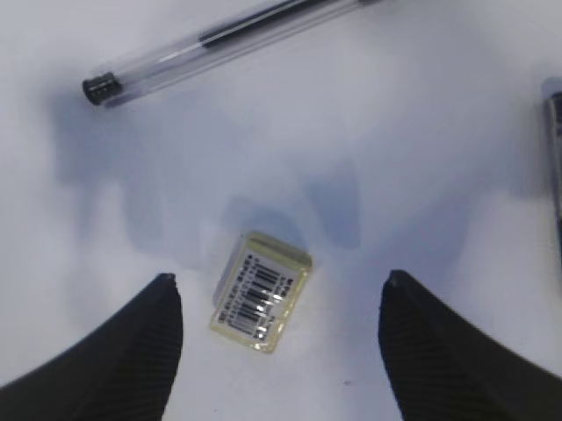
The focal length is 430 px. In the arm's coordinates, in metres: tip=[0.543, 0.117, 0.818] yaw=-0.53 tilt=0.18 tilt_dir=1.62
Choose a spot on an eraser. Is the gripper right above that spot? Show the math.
Eraser: at (260, 291)
Going straight down, the gripper lands at: (280, 273)
Offset right in the image ~ -0.006 m
Offset up in the image ~ -0.006 m
Image right, in the arm's axes = (cos(yaw), sin(yaw)) = (cos(-0.53), sin(-0.53)) = (0.863, -0.506)
Image up, in the arm's axes = (-sin(yaw), cos(yaw)) = (0.506, 0.863)
Move = offset right * image right + offset up * image up = -0.006 * (0.863, -0.506) + (-0.006) * (0.506, 0.863) = (-0.008, -0.002) m
Goal = tip + move = (0.543, 0.117) + (-0.008, -0.002) = (0.535, 0.115) m
Length of the move = sqrt((-0.008)**2 + (-0.002)**2) = 0.008 m
Lined up (within 0.02 m)? 0.008 < 0.02, so yes
